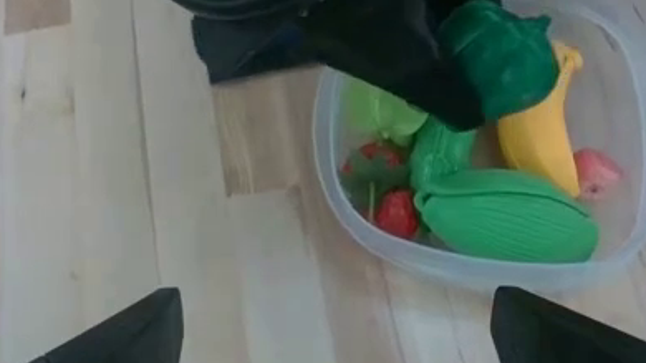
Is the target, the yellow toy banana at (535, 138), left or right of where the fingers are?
right
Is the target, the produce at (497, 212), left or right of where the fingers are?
right
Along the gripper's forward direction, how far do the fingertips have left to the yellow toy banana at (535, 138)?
~7.2 in
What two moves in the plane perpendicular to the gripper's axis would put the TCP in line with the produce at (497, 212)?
right 3.4 in, then down 1.2 in
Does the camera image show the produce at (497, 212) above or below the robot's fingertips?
above
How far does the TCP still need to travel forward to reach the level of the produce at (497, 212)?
~5.4 in
